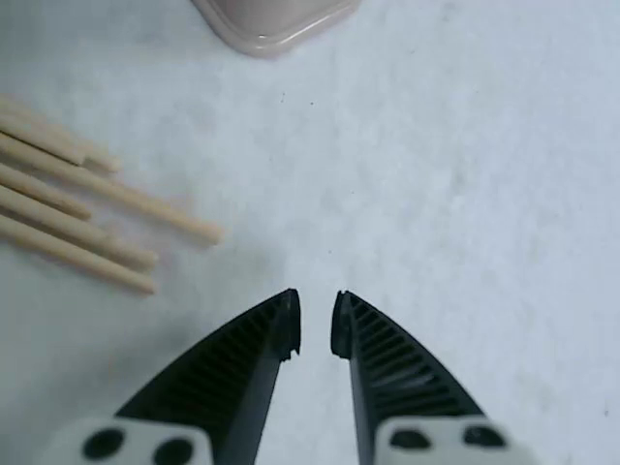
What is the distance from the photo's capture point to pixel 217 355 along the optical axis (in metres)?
0.099

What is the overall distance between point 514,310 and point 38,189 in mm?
183

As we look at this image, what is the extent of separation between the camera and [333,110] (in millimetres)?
178

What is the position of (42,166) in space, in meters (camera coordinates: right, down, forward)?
(-0.087, -0.021, 0.136)

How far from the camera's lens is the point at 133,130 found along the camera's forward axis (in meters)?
0.151

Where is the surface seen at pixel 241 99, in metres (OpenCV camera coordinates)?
(-0.030, -0.051, 0.166)

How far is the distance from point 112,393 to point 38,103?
3.77 inches

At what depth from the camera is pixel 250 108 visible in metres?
0.167

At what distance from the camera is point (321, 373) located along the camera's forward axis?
6.08 inches

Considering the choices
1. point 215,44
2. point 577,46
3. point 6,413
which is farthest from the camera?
point 577,46

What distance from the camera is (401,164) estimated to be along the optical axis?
0.184m

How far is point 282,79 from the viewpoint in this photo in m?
0.173

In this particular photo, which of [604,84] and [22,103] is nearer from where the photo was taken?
[22,103]

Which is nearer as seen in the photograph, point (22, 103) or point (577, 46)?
point (22, 103)

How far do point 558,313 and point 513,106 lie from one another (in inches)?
3.89

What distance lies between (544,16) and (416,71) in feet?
0.299

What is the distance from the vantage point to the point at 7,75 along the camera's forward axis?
140 millimetres

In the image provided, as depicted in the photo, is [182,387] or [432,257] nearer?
[182,387]

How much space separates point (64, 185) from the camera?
5.48 inches

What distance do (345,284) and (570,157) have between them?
0.136m

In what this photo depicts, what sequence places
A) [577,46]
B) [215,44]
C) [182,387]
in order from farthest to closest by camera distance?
[577,46], [215,44], [182,387]

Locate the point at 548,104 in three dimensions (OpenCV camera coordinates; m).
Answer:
(0.113, -0.064, 0.217)

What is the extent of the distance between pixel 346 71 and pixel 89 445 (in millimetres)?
159
